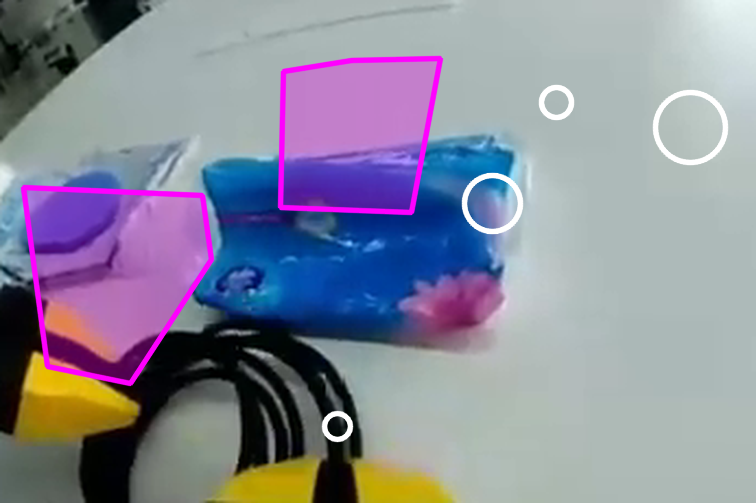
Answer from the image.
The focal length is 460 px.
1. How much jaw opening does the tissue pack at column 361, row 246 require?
7.7 cm
